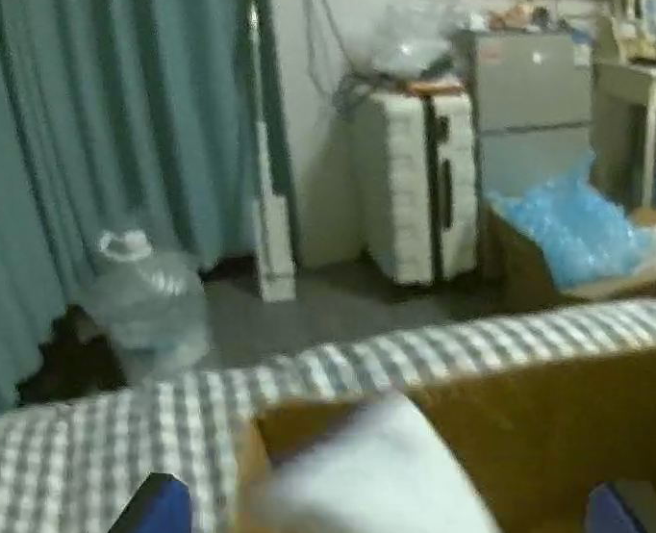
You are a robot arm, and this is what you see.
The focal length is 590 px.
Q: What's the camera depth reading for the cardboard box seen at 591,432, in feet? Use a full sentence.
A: The camera depth at the cardboard box seen at 591,432 is 0.8 feet.
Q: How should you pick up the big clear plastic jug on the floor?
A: Grip it by the handle at the top and lift slowly, since its thin plastic sides could buckle if squeezed.
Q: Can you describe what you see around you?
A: I'm looking over a checkered bed cover with an open cardboard box on it and something white and blurry in front. Beyond it are a clear plastic jug, teal curtains, a pale suitcase and a small grey fridge. A blue plastic bag sits in another box on the right.
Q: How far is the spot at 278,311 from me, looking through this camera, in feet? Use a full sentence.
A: The camera depth at the spot at 278,311 is 6.2 feet.
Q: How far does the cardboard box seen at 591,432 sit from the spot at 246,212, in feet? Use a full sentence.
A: The spot at 246,212 and the cardboard box seen at 591,432 sit about 6.2 feet from each other.
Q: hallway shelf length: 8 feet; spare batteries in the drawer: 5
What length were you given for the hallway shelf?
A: 8 feet
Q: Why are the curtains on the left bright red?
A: They aren't red; the curtains on the left are a teal green.
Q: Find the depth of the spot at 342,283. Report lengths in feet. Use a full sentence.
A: The distance from the camera to the spot at 342,283 is 6.5 feet.
